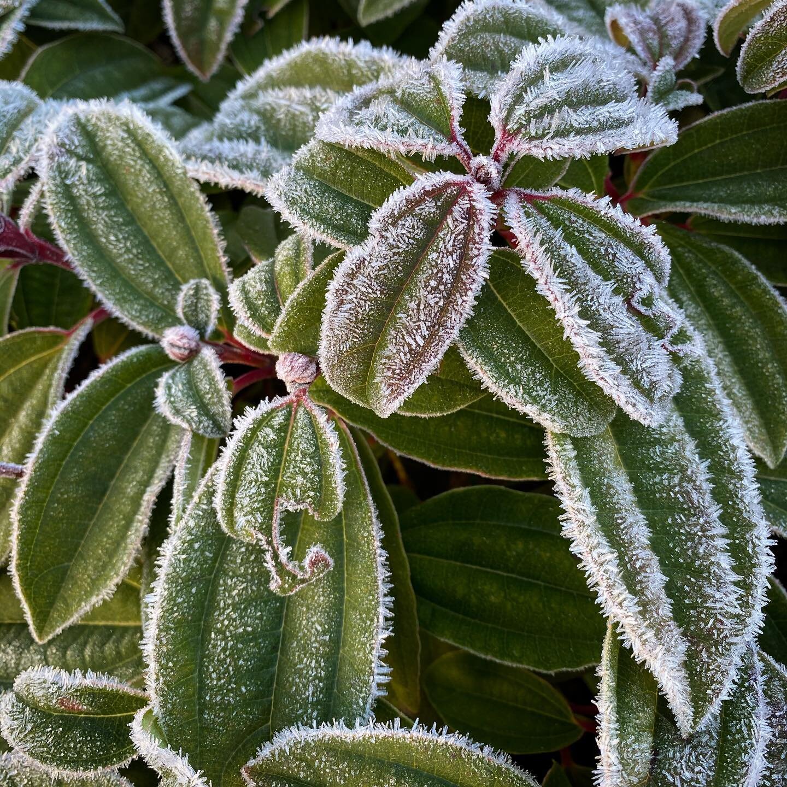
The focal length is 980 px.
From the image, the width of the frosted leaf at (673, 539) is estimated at 2.0 inches.
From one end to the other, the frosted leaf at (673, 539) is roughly 4.1 inches.
